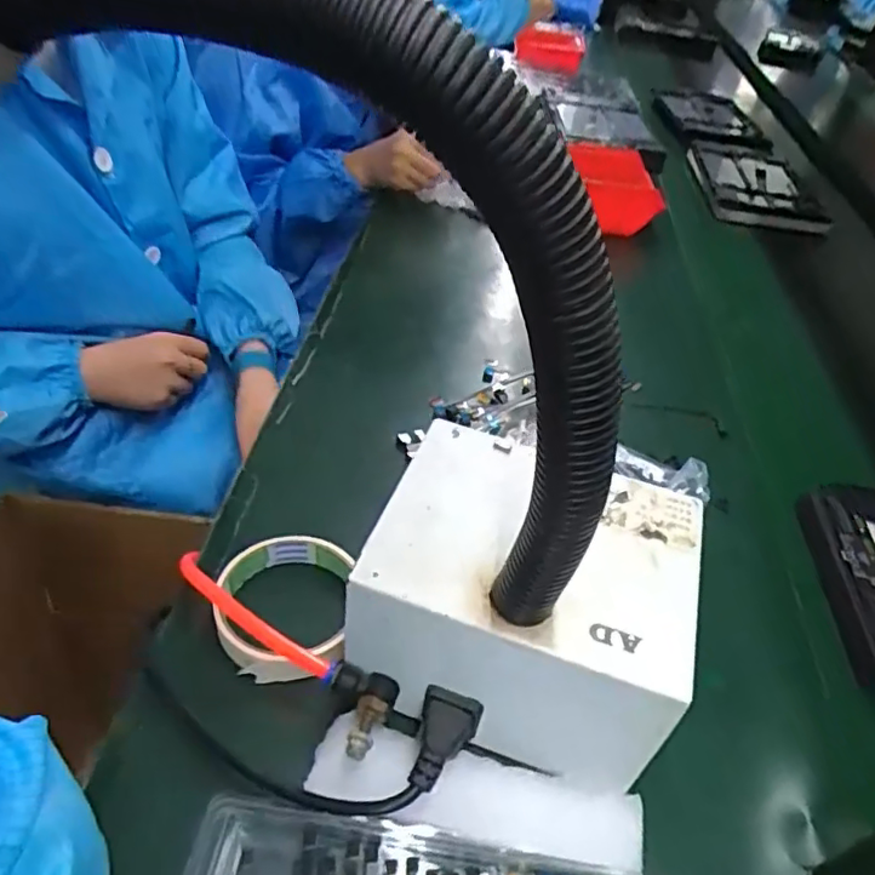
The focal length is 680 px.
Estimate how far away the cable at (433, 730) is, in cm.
33.4
